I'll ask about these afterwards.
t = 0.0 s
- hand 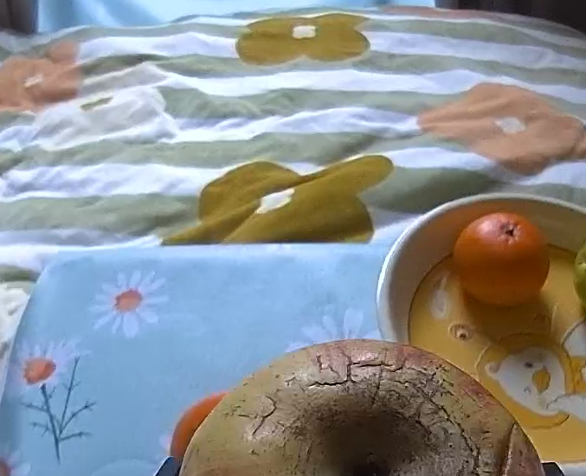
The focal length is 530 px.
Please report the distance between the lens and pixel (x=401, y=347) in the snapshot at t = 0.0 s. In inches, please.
4.0 inches.
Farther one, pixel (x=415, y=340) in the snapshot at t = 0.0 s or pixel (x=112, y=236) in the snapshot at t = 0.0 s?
Pixel (x=112, y=236) in the snapshot at t = 0.0 s.
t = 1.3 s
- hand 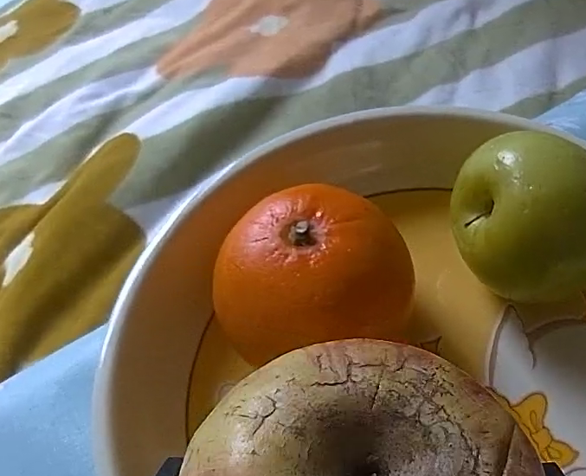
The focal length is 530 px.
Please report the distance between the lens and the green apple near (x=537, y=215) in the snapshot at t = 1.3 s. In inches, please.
5.4 inches.
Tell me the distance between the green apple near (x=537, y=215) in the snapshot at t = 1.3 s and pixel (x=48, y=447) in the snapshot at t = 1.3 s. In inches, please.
6.9 inches.
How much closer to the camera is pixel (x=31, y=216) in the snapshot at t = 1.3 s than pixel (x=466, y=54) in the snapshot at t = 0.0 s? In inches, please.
19.0 inches.
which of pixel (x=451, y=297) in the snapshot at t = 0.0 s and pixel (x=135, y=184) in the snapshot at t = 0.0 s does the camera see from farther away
Pixel (x=135, y=184) in the snapshot at t = 0.0 s.
